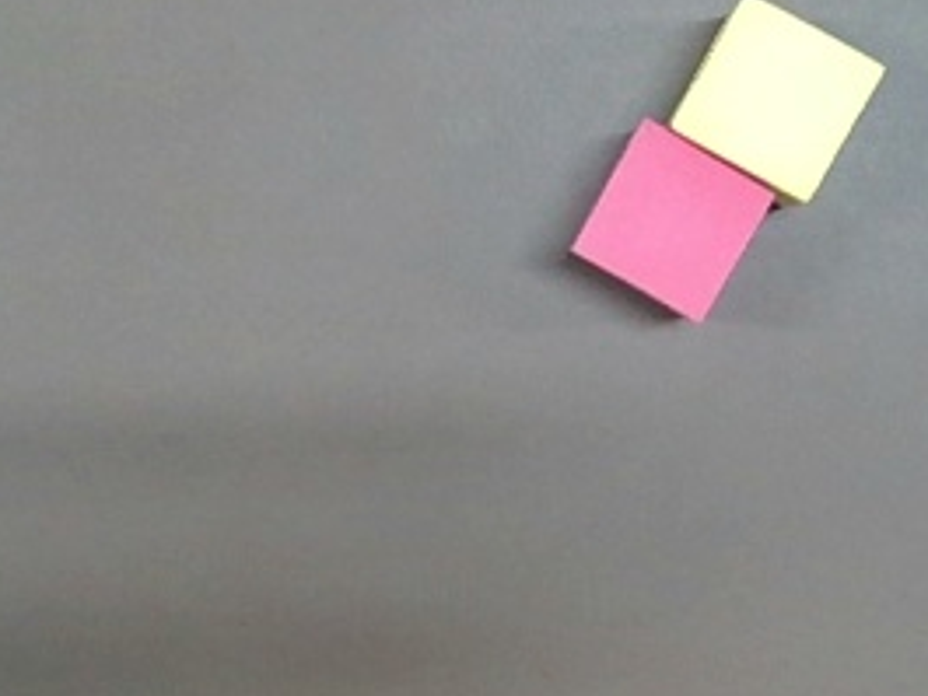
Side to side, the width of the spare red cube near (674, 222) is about 6cm.
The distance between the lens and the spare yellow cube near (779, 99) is 52cm.
